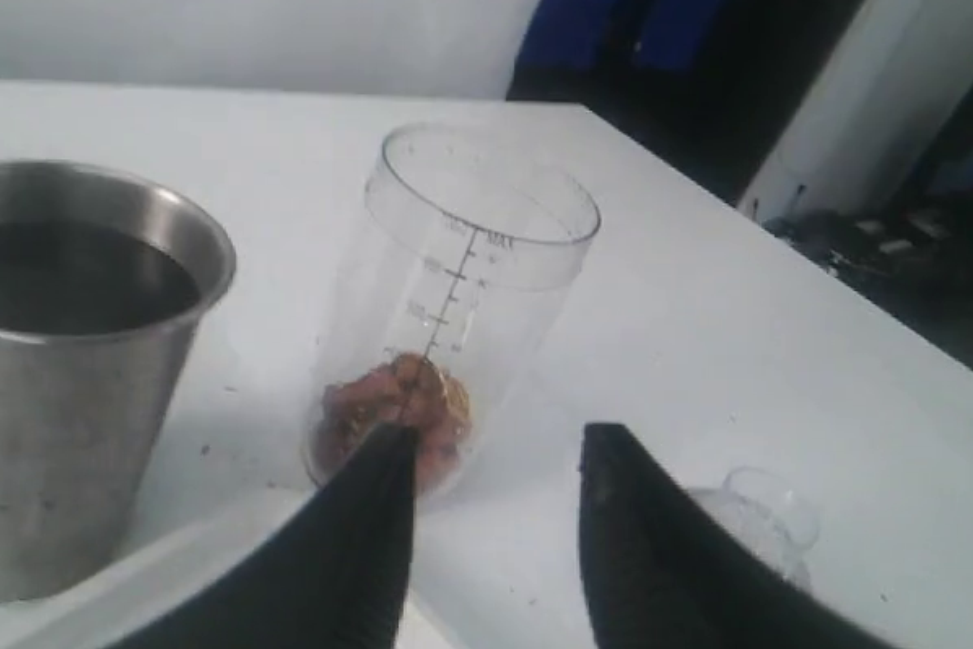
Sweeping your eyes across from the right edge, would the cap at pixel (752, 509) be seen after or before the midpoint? Before
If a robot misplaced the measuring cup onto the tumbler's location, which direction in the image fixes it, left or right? Right
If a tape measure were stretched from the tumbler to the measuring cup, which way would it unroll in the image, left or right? Right
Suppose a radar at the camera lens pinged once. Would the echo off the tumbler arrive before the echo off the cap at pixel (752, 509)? Yes
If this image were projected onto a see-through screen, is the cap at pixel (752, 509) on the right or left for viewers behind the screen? Left
